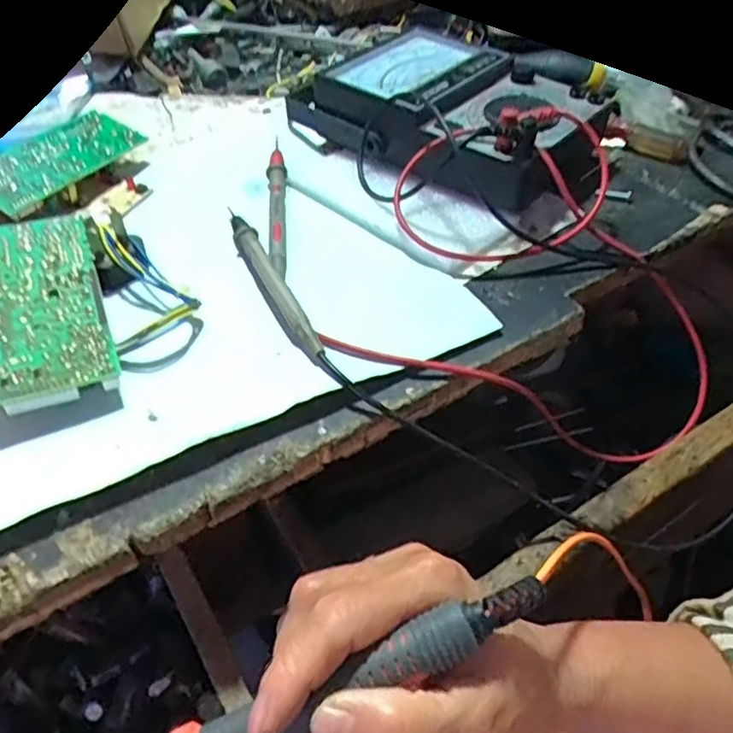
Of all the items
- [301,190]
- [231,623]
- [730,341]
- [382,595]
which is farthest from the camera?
[730,341]

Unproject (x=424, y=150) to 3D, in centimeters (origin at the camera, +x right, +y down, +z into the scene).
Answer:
(3.3, -12.2, 38.1)

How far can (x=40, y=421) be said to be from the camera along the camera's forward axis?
0.30m

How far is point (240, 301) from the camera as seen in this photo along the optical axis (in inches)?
14.13

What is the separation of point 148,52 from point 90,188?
178mm

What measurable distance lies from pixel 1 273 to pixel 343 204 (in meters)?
0.19

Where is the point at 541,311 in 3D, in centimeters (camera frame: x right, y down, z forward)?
(9.2, -2.9, 35.5)

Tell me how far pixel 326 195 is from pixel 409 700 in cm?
29.2

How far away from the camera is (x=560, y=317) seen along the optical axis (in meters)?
0.35

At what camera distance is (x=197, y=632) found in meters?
0.33

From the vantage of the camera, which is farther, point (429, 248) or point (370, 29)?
point (370, 29)

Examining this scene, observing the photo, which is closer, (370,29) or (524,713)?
(524,713)

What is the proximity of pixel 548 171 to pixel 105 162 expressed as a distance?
265mm

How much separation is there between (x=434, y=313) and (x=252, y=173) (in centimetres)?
15.0

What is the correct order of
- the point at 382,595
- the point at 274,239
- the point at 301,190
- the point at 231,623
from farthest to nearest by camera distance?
the point at 231,623, the point at 301,190, the point at 274,239, the point at 382,595

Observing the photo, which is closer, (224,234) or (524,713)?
(524,713)

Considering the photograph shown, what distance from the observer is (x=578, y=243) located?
0.38 m

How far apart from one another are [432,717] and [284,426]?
13.5cm

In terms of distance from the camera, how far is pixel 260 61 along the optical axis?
555 millimetres

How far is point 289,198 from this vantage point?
420 millimetres

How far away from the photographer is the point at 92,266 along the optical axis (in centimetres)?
35.4

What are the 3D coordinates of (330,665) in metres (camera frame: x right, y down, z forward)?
(-0.012, 0.101, 0.227)

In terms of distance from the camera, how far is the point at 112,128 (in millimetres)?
436
